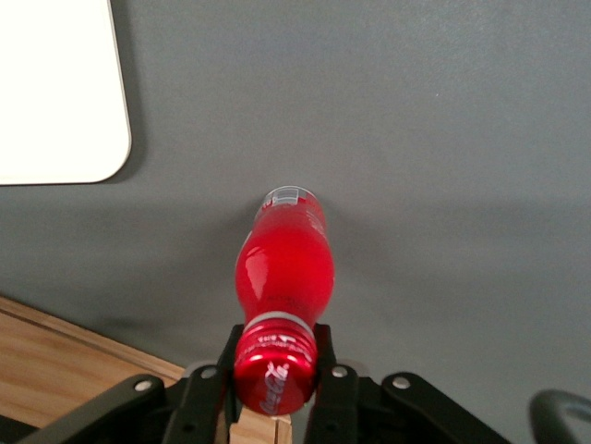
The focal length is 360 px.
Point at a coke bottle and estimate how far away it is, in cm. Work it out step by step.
Location: (283, 277)
Opposite edges: (239, 300), (328, 301)
Span in the image = √((328 - 239)² + (301 - 300)²) = 89 px
Actual span ≈ 4.2 cm
Depth = focal length · actual span / span in the image = 360 · 4.2 / 89 = 17.0 cm
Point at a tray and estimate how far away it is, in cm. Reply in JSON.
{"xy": [102, 139], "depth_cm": 25.9}
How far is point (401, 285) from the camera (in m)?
0.30
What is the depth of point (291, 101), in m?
0.26
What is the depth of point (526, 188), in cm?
28.3
